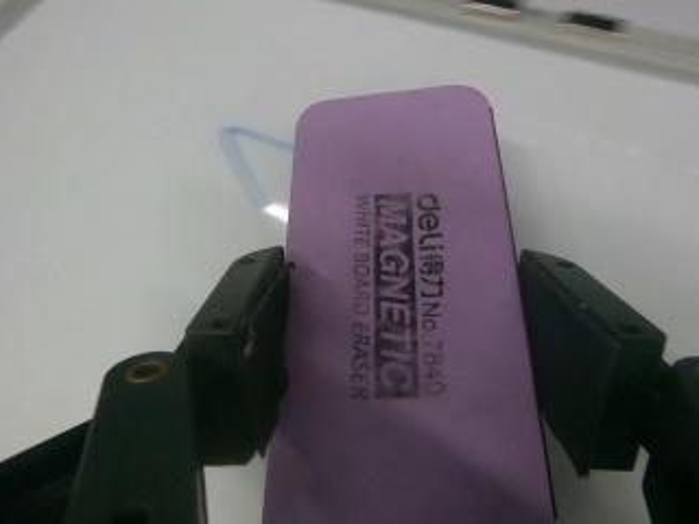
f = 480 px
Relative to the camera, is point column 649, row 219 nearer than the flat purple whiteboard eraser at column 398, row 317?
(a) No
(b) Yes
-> a
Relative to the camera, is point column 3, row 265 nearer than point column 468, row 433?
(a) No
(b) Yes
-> a
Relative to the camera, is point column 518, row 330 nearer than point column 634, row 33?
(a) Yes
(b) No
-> a
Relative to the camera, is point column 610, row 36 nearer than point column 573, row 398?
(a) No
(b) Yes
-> a
